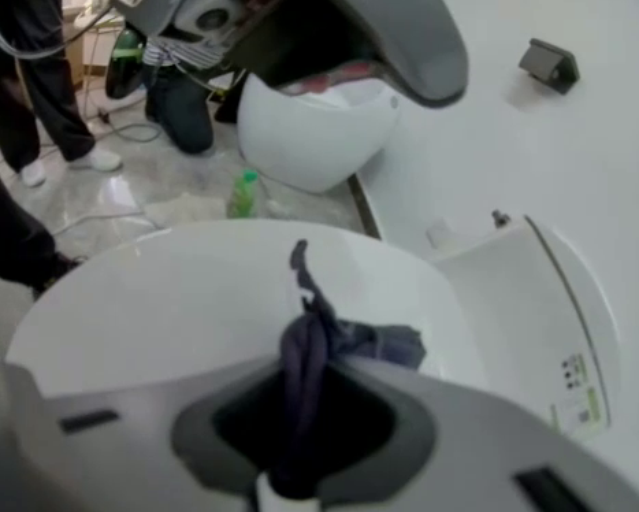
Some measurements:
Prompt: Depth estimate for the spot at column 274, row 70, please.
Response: around 9.2 centimetres

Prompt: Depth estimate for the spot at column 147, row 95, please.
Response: around 63.7 centimetres

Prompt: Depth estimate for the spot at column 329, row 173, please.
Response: around 92.1 centimetres

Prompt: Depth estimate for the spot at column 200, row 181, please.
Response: around 72.7 centimetres

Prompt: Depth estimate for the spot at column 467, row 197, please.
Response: around 66.0 centimetres

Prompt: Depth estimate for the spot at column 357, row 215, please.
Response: around 117.6 centimetres

